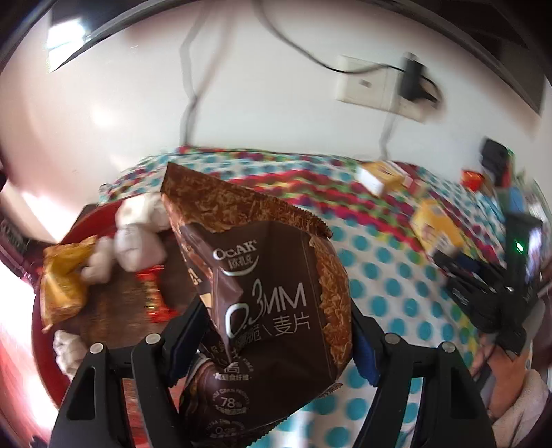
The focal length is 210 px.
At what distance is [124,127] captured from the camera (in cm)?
34.0

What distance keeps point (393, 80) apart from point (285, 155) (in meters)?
0.254

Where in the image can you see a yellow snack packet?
(64, 279)

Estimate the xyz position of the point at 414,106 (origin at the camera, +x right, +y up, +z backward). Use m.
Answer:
(0.257, 0.238, -0.263)

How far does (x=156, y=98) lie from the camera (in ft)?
0.976

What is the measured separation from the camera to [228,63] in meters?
0.256

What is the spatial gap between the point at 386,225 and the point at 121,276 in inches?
14.55

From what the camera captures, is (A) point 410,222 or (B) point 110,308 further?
(A) point 410,222

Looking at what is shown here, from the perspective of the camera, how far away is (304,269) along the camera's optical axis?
0.084 meters

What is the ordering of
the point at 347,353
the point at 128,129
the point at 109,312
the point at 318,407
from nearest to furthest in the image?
1. the point at 347,353
2. the point at 318,407
3. the point at 109,312
4. the point at 128,129

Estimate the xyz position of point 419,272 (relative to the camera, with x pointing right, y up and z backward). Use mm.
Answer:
(193, -45, -227)

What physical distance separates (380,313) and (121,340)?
0.288 m

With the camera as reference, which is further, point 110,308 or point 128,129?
point 128,129

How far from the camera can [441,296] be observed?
0.666 ft

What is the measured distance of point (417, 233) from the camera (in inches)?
10.17

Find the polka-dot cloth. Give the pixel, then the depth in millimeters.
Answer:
(390, 262), 238 millimeters

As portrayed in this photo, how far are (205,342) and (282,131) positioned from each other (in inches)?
14.54

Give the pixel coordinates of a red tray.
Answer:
[76,230]

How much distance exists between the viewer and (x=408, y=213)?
29.3 centimetres

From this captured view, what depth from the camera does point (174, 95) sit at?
11.76 inches
